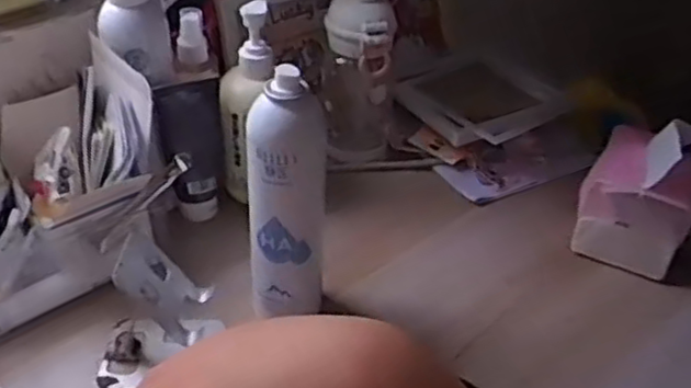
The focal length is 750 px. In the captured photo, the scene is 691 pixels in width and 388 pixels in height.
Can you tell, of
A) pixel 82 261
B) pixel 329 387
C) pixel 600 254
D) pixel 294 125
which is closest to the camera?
pixel 329 387

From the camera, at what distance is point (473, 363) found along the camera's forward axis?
0.694 metres

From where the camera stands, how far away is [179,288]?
58.9cm

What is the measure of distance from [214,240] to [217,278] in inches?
1.72

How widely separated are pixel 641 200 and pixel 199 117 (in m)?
0.405

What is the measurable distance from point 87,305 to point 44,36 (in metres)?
0.236

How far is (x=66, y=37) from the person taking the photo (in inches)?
26.98

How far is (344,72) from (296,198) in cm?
27.8

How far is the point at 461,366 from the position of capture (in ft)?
2.274

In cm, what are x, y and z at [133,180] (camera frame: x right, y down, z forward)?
(-17.2, -1.1, 62.4)

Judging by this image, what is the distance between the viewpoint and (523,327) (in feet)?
2.217

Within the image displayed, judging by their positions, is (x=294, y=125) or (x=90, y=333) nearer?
(x=294, y=125)

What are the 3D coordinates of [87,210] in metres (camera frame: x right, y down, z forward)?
(-0.208, 0.014, 0.621)

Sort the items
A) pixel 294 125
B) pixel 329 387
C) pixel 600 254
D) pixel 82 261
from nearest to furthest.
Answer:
pixel 329 387, pixel 294 125, pixel 82 261, pixel 600 254

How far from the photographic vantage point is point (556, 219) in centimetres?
74.3

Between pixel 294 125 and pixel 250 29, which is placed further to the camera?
pixel 250 29

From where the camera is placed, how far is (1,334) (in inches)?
23.93

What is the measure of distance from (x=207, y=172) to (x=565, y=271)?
0.353 meters

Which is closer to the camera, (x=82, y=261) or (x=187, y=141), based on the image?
(x=82, y=261)

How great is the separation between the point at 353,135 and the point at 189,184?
0.644ft

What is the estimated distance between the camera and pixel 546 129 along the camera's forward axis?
849 millimetres

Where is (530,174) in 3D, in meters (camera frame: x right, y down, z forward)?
(0.195, -0.020, 0.789)

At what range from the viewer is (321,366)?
0.333 m
